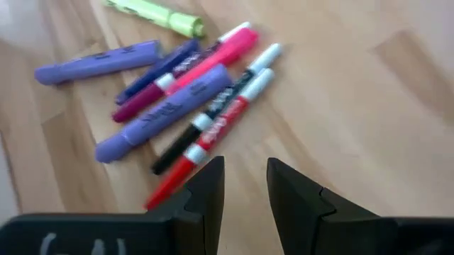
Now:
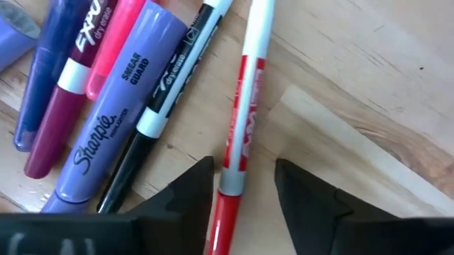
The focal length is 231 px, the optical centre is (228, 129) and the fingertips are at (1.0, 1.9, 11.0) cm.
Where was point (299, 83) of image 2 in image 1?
[279, 137]
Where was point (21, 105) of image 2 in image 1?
[130, 83]
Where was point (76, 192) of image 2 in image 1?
[133, 137]
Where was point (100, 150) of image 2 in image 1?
[158, 119]
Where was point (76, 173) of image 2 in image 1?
[138, 125]
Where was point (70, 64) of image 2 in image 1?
[166, 74]
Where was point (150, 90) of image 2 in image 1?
[199, 102]
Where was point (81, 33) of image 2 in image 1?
[180, 64]
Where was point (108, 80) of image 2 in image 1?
[181, 88]
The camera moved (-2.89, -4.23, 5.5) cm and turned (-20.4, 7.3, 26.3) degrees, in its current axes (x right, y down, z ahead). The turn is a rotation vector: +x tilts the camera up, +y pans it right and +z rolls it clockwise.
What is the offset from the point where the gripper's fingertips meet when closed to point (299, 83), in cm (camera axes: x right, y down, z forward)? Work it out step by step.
In image 1: (279, 137)
Lens distortion: small
Corrected for the turn = (279, 137) rotated by (20.4, -7.3, -26.3) degrees = (231, 37)
Parallax in x = 231 - 299 = -68 px
Pixels from centre = 231 - 228 = 3 px
Depth = (focal length * move right - pixels from centre * move ahead) / parallax = (231 * (-2.89) - 3 * 5.5) / (-68) = (-667.59 - 16.5) / (-68) = -684.09 / (-68) = 10.1 cm
Right of the camera = (x - centre x) * depth / focal length = (299 - 228) * 10.1 / 231 = 3.1 cm
Down from the camera = (y - centre y) * depth / focal length = (83 - 129) * 10.1 / 231 = -2.0 cm
From the fingertips = (right, down, depth) - fingertips = (3.1, -2.0, 10.1) - (1.0, 1.9, 11.0) = (2.1, -3.9, -0.9) cm
Between the fingers? no
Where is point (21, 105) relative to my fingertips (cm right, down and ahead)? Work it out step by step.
In image 1: (130, 83)
Lens distortion: small
Corrected for the turn = (130, 83) rotated by (20.4, -7.3, -26.3) degrees = (47, 52)
Parallax in y = 52 - 105 = -53 px
Pixels from centre = 52 - 129 = -77 px
Depth = (focal length * move down - pixels from centre * move ahead) / parallax = (231 * (-4.23) - (-77) * 5.5) / (-53) = (-977.13 - (-423.5)) / (-53) = -553.63 / (-53) = 10.4 cm
Right of the camera ≈ -9.5 cm
Down from the camera ≈ -1.1 cm
From the fingertips = (right, down, depth) - fingertips = (-9.5, -1.1, 10.4) - (1.0, 1.9, 11.0) = (-10.5, -3.0, -0.6) cm
Between the fingers? no
